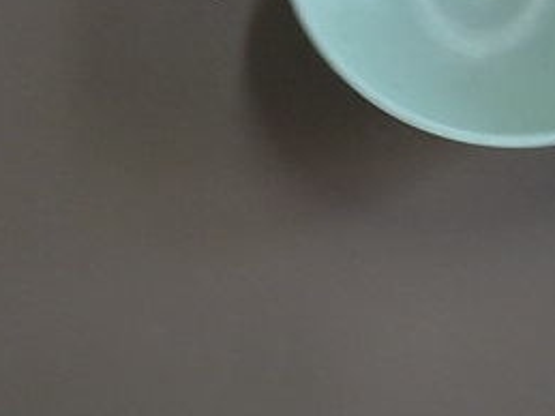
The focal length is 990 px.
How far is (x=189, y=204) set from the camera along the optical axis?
13.02 inches

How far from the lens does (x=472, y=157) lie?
327mm

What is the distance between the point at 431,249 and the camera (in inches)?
12.80

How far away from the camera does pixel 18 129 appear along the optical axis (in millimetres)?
336

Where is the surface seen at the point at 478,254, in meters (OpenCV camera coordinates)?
(0.066, 0.015, 0.324)

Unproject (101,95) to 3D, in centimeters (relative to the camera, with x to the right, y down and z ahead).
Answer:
(-5.9, -3.8, 33.5)

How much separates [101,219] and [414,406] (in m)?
0.119

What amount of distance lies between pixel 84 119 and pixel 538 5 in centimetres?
15.7

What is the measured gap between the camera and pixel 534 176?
1.066ft

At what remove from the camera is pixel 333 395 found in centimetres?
32.3

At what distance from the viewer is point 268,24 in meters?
0.334

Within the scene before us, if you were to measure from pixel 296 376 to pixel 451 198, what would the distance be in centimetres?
7.7

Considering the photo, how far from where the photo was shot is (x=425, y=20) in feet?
1.071

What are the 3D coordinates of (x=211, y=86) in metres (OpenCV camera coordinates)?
(-0.022, -0.041, 0.334)

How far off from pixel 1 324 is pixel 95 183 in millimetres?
55

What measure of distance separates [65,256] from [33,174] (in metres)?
0.029

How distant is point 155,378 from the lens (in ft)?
1.070
